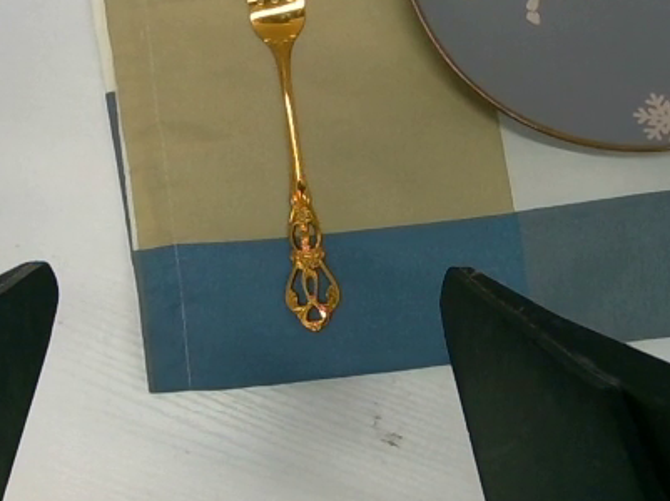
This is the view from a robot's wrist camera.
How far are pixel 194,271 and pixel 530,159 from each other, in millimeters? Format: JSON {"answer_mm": 165}
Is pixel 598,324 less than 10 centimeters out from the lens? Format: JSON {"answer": false}
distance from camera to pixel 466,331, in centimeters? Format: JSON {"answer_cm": 13.5}
